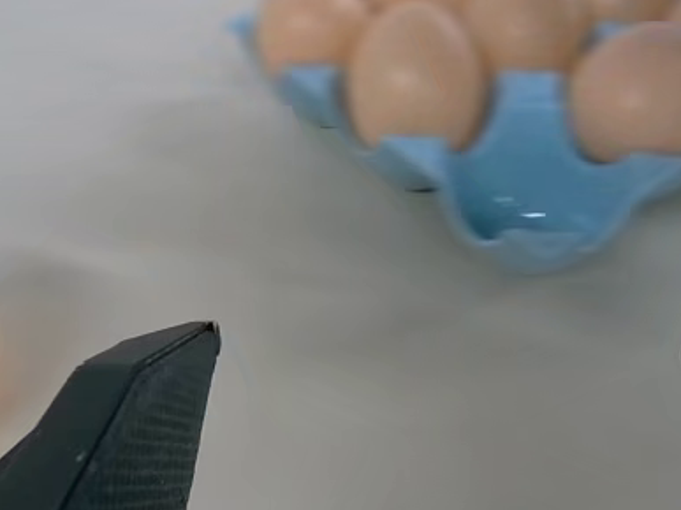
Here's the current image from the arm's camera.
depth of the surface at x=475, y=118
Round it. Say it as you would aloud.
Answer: seven inches
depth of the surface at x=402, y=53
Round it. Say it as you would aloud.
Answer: seven inches
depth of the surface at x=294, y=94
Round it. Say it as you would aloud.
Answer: eight inches
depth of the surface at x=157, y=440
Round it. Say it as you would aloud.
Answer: three inches
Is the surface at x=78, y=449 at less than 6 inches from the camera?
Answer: yep
